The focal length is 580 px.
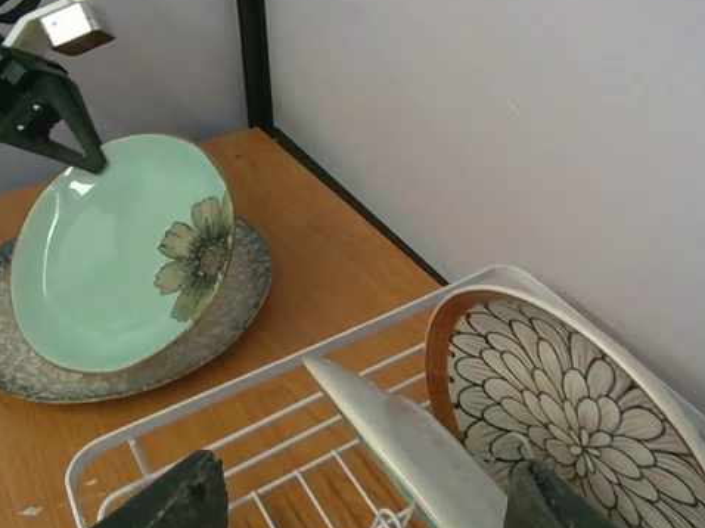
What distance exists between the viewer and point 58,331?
450 millimetres

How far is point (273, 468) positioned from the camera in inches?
15.97

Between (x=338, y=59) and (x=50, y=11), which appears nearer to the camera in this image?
(x=50, y=11)

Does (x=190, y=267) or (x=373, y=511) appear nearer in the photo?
(x=373, y=511)

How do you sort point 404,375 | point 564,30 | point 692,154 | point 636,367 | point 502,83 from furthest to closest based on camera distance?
1. point 404,375
2. point 502,83
3. point 564,30
4. point 692,154
5. point 636,367

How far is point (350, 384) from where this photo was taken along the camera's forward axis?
0.214 meters

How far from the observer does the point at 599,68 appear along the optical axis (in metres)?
0.356

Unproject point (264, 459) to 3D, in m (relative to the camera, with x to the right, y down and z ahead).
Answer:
(-0.063, 0.140, 0.410)

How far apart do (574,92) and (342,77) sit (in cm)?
31.1

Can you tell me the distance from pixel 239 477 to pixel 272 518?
4.0cm

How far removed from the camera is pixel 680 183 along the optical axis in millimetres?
333

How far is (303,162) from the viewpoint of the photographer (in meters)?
0.769

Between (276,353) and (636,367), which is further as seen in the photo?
(276,353)

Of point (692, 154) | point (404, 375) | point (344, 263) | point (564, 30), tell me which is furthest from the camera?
point (344, 263)

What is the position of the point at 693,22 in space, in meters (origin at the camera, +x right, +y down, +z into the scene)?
(0.179, -0.126, 0.299)

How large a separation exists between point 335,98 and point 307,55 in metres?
0.069

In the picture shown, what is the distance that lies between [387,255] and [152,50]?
411mm

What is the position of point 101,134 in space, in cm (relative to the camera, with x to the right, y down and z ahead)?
(-32.7, -16.7, 76.0)

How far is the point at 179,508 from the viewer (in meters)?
0.073

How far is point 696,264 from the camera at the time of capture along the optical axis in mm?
341

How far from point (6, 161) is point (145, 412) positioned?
0.451 m

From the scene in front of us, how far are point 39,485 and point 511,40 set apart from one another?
451 mm

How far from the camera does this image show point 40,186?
0.684m
